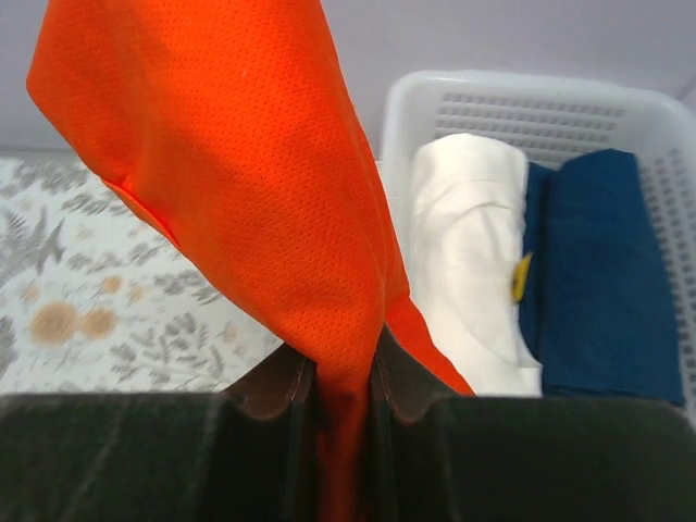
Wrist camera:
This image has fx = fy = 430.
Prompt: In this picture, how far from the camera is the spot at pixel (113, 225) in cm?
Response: 42.7

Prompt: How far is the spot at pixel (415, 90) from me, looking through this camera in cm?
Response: 36.9

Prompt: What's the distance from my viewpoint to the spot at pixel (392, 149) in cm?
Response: 34.1

